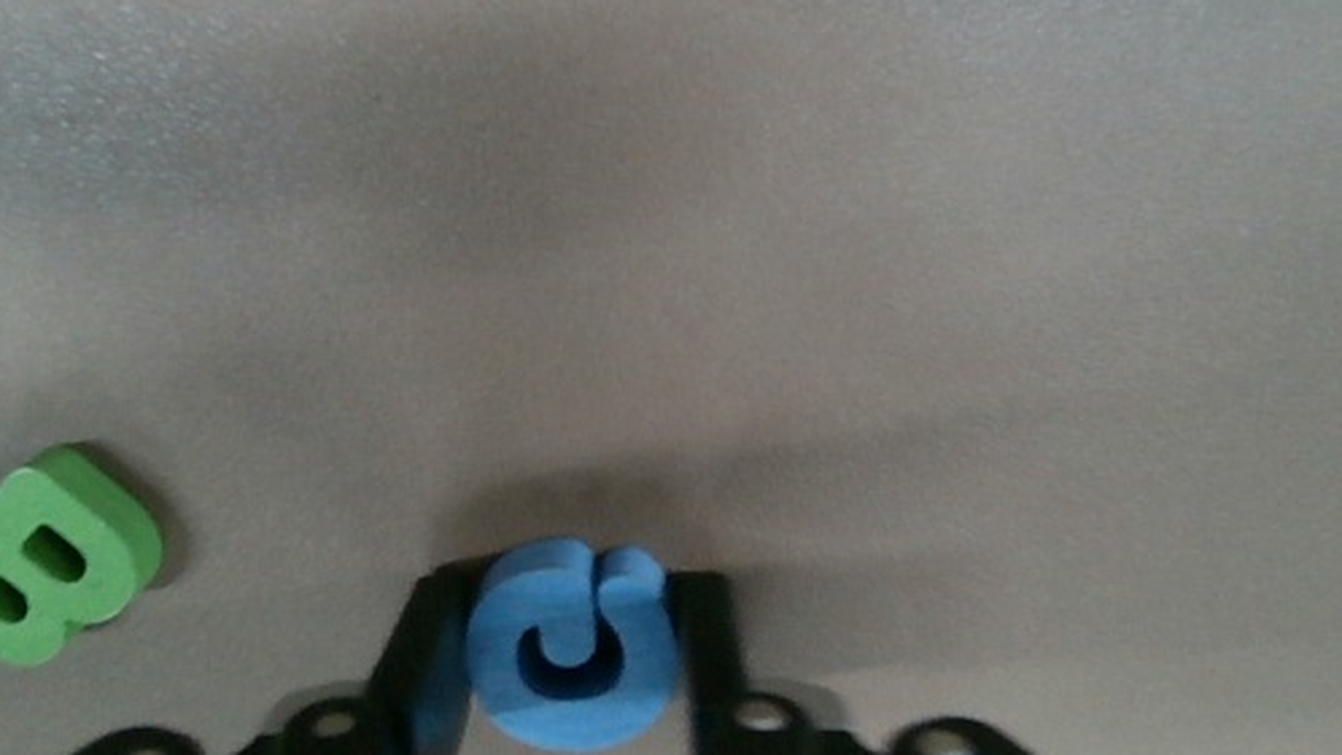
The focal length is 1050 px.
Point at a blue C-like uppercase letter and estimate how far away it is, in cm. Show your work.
Position in the image: (564, 648)
Opposite edges: (571, 540), (571, 750)
Size in pixels = 750 - 540 = 210 px
Physical size ≈ 3.0 cm
Depth = focal length · physical size / size in pixels = 1050 · 3.0 / 210 = 15.0 cm
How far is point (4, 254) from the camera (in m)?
0.146
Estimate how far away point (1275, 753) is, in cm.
15.8
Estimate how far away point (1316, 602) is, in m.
0.151
